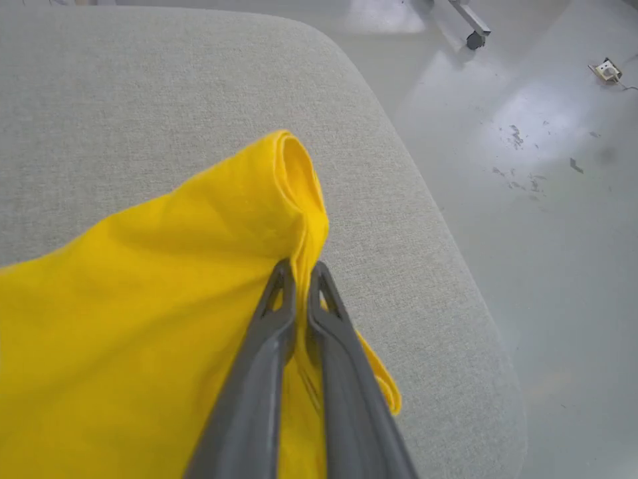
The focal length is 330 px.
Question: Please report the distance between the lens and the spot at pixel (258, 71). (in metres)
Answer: 0.300 metres

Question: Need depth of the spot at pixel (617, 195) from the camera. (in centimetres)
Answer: 105.0 centimetres

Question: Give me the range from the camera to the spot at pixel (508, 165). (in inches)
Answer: 37.7 inches

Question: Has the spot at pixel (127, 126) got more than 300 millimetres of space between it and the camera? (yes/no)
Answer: No

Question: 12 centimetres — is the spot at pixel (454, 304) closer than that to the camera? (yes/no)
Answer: No

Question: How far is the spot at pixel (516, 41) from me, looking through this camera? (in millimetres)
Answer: 1342 millimetres

